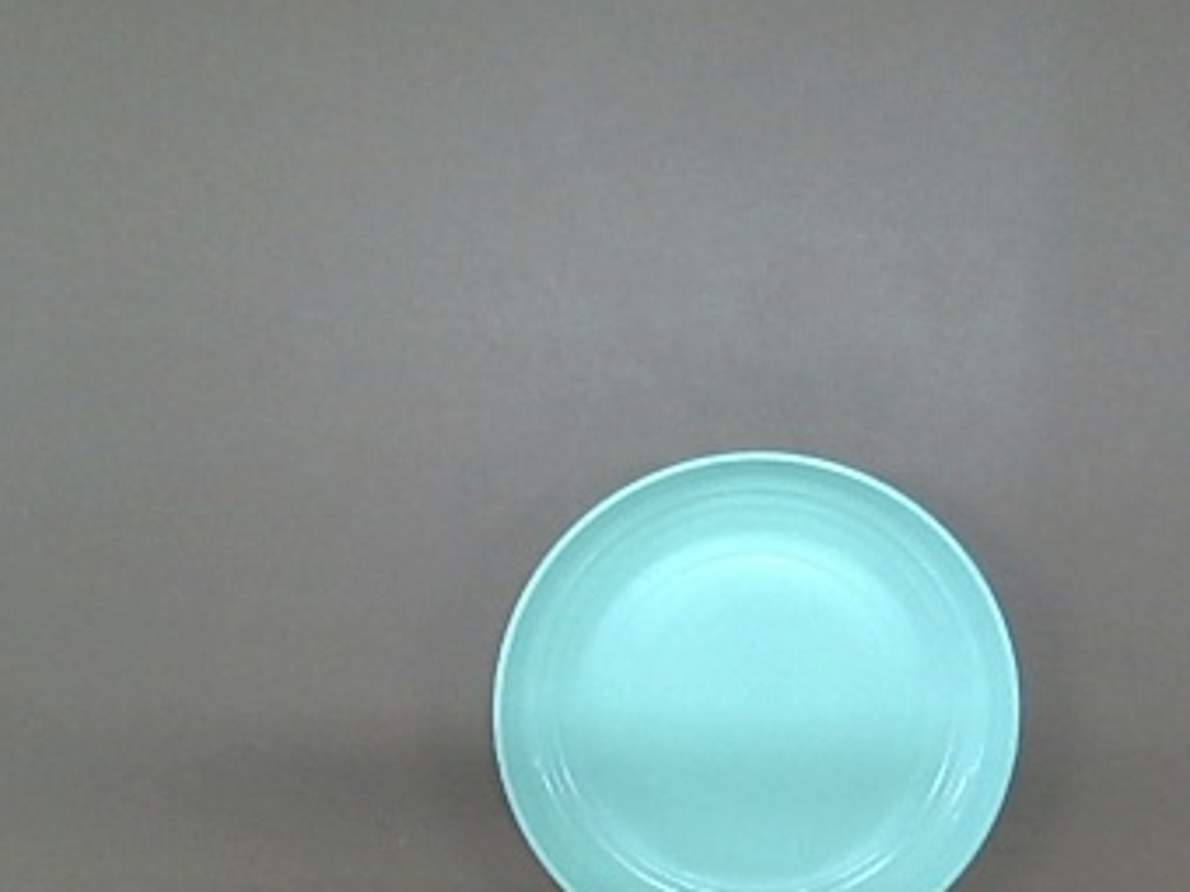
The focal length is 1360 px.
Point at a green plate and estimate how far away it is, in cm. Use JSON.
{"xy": [757, 669], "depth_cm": 52.8}
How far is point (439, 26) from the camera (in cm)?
50.4
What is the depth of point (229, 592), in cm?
53.1
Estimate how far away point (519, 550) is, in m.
0.529
